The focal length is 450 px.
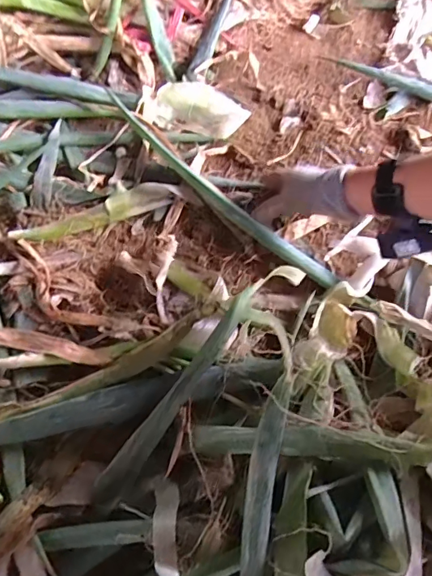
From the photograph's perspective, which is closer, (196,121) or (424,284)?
(424,284)

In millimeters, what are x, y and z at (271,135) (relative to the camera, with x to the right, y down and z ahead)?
(88, -244, 727)

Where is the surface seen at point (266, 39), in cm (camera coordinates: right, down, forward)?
(9.1, -44.5, 81.4)

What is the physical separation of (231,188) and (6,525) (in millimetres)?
501

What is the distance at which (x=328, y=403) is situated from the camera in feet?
1.555

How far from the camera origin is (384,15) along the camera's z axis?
84.0 cm

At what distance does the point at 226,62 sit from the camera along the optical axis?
76.9 cm

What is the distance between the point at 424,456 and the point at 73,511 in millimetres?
365

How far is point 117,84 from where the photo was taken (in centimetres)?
76.5

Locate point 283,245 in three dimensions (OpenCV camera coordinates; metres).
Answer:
(0.091, -0.058, 0.612)

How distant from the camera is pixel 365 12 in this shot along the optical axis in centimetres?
84.3

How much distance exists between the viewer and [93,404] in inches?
20.72

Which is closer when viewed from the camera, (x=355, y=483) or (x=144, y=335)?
(x=355, y=483)

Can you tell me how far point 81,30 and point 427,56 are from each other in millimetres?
605

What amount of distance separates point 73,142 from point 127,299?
280 mm

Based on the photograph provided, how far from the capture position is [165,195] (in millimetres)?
647

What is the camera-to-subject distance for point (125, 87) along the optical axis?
0.762 meters

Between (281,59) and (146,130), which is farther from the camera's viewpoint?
(281,59)

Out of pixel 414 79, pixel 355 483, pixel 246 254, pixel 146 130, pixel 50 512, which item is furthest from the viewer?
pixel 414 79

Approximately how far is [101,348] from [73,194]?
245mm

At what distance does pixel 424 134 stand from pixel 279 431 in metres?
0.550

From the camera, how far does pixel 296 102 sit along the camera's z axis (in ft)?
2.458

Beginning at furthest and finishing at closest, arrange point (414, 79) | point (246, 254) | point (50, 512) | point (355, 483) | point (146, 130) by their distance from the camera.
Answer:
point (414, 79)
point (146, 130)
point (246, 254)
point (50, 512)
point (355, 483)
